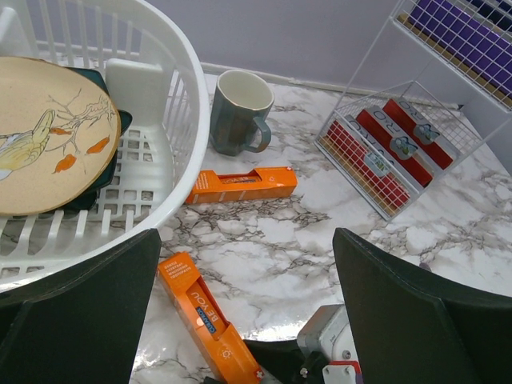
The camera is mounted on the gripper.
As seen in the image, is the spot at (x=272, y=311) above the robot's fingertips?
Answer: No.
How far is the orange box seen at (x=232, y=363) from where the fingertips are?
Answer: Distance is 21.9 centimeters.
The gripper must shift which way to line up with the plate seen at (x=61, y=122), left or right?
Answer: My answer: left.
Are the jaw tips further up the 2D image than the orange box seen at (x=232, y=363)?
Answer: Yes.
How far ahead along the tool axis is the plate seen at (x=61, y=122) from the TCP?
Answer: 21.6 centimeters.
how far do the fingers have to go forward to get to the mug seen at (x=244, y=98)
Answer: The mug seen at (x=244, y=98): 32.3 centimeters.
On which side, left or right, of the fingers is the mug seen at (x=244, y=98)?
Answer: Hmm, left.
